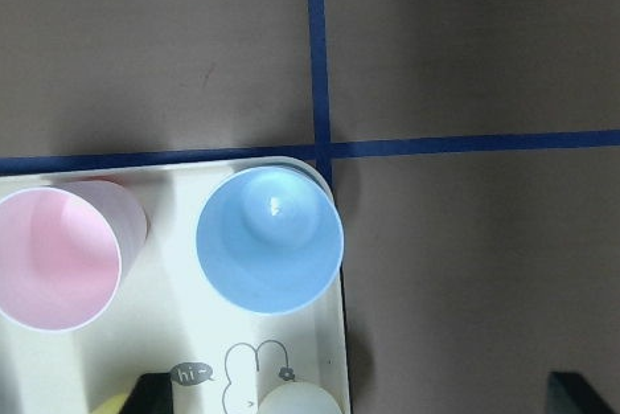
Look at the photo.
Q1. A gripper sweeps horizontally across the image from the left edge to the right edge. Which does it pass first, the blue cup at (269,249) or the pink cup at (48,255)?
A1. the pink cup

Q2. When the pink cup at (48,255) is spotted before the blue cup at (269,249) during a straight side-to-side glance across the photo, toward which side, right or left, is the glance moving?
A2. right

